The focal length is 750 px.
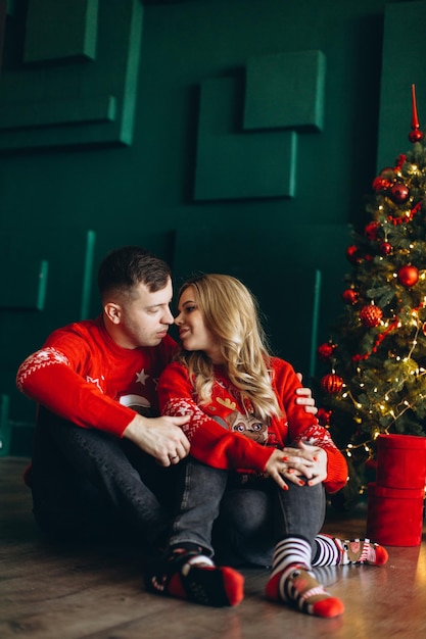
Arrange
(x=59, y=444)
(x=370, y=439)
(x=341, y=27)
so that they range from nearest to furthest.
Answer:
(x=59, y=444) → (x=370, y=439) → (x=341, y=27)

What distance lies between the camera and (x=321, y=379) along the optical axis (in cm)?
308

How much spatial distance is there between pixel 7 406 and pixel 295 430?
256 centimetres

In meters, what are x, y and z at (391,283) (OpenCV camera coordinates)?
(0.70, -0.14, 2.90)

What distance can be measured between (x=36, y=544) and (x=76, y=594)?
527 millimetres

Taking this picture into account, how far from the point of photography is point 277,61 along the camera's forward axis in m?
3.78

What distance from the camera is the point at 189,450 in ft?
6.21

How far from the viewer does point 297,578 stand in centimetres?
162

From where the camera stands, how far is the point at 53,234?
429 cm

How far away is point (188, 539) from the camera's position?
1716 mm

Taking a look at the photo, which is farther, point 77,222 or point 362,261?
point 77,222

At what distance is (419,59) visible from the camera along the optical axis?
3523 mm

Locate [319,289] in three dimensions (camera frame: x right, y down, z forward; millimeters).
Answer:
(516, -146, 3621)

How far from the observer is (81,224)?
169 inches

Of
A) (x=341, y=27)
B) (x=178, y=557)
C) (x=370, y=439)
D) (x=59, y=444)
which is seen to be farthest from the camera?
(x=341, y=27)

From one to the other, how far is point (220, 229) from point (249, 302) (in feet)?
5.55

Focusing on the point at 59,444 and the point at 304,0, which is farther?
the point at 304,0

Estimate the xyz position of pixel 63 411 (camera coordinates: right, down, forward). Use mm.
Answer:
(-385, 239, 1924)

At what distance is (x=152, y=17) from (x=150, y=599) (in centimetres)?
348

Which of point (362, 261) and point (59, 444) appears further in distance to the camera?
point (362, 261)

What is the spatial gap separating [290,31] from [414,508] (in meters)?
2.56

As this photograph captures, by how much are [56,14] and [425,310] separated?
2.79 meters

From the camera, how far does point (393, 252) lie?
2918 mm
